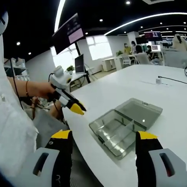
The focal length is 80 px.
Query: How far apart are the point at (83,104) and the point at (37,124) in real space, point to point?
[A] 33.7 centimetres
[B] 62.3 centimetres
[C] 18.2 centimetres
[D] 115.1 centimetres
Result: A
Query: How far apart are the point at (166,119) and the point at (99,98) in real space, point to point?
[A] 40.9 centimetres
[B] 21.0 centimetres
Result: A
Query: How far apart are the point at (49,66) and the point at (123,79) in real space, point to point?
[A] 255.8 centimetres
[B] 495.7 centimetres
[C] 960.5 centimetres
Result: B
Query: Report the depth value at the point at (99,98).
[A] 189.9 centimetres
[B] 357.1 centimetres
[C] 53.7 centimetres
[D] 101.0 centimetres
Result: C
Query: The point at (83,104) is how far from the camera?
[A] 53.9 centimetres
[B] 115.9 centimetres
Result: A
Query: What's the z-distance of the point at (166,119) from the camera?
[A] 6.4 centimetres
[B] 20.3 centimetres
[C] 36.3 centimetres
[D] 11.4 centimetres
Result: B
